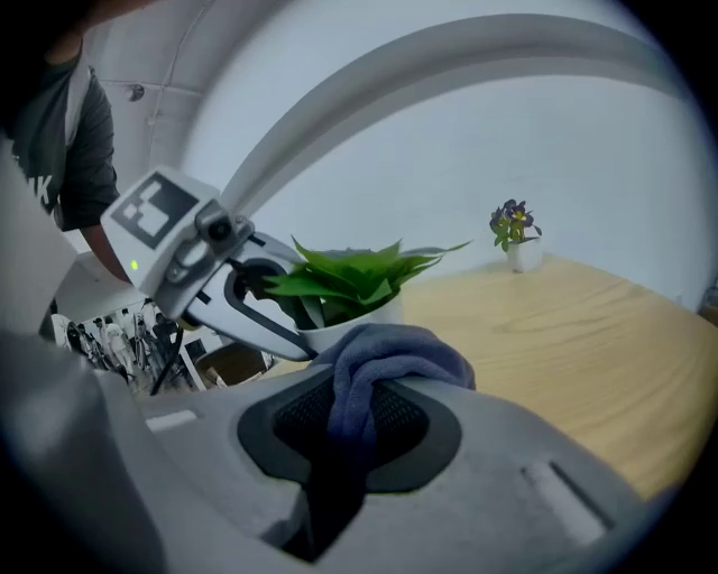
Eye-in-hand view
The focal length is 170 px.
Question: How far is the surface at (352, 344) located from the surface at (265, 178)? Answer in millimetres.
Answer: About 966 millimetres, straight-line.

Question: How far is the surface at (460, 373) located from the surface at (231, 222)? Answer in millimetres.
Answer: About 188 millimetres, straight-line.

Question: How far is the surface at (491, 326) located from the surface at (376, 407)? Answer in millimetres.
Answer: About 194 millimetres, straight-line.

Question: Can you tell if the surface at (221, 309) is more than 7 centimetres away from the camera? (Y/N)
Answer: Y.

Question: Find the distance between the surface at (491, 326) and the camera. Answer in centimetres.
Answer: 18.5 centimetres, roughly.

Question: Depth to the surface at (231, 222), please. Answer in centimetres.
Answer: Its depth is about 10.7 centimetres.

